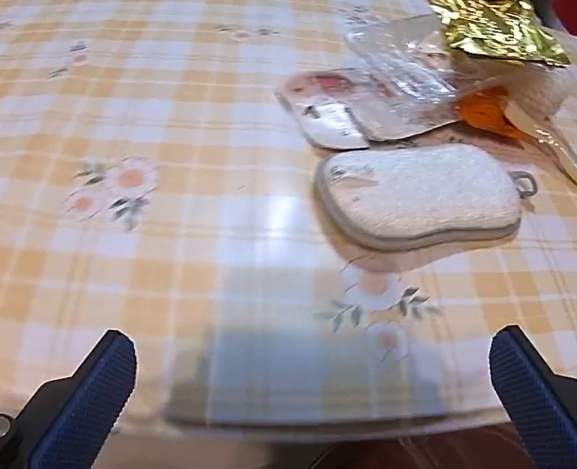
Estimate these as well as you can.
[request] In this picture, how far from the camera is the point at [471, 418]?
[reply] 221 millimetres
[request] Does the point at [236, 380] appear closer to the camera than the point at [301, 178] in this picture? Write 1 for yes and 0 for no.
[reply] 1
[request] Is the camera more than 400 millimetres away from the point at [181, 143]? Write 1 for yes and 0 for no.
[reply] 0
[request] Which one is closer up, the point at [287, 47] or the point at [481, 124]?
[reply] the point at [481, 124]
